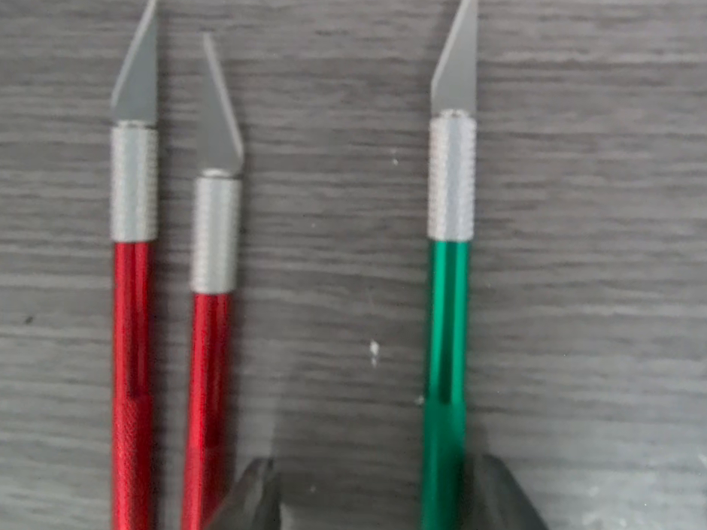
Operator: Guess how far the spot at column 59, row 258 is from the lens.
Robot: roughly 101 millimeters
Operator: In this picture, how far from the camera is the spot at column 167, row 263?
Robot: roughly 98 millimeters
Operator: Which one is more in the foreground, the spot at column 289, row 510 or the spot at column 662, row 105?
Robot: the spot at column 662, row 105
